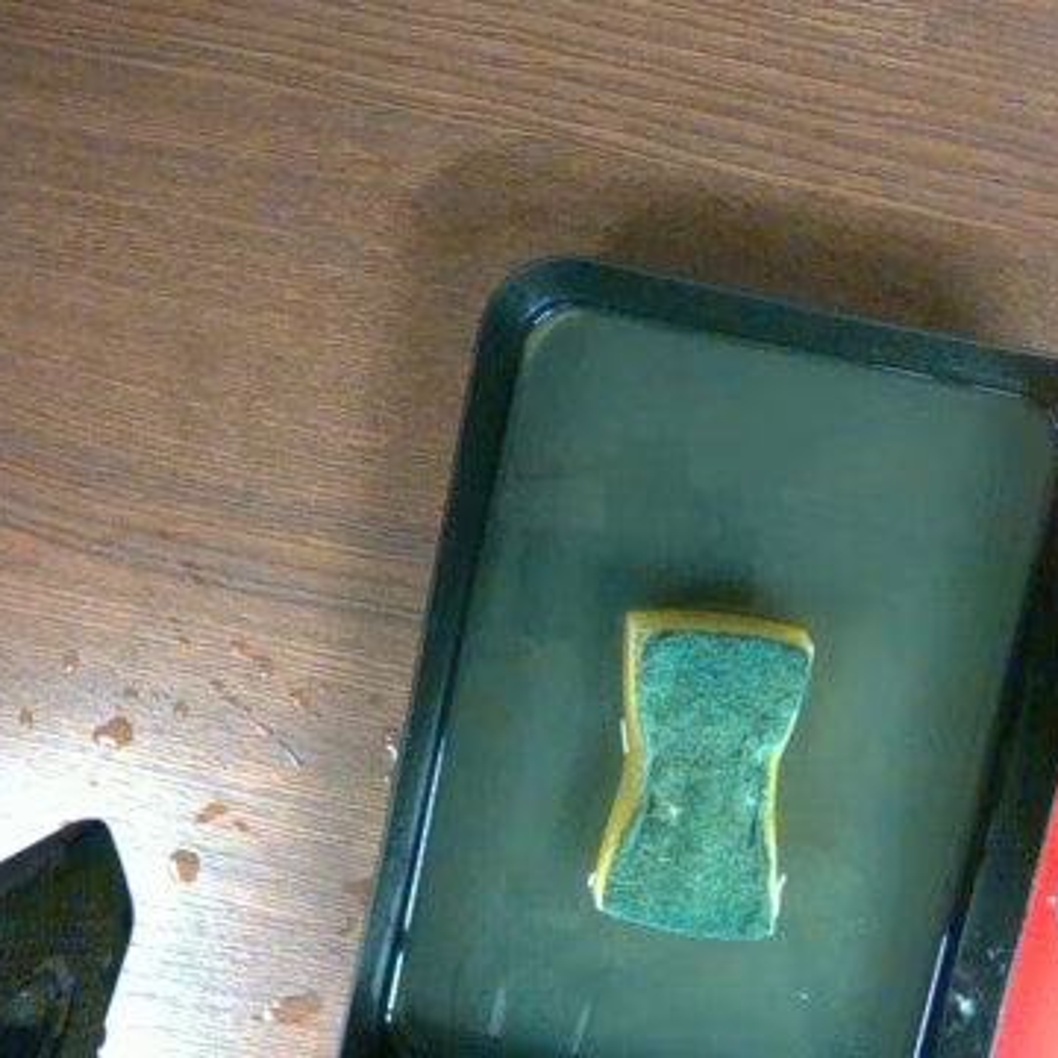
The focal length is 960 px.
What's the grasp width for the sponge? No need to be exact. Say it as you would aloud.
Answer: forty-five millimetres
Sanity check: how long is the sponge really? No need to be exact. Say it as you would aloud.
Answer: ninety-eight millimetres
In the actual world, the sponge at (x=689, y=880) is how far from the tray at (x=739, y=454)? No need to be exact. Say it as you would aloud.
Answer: one hundred thirty-two millimetres
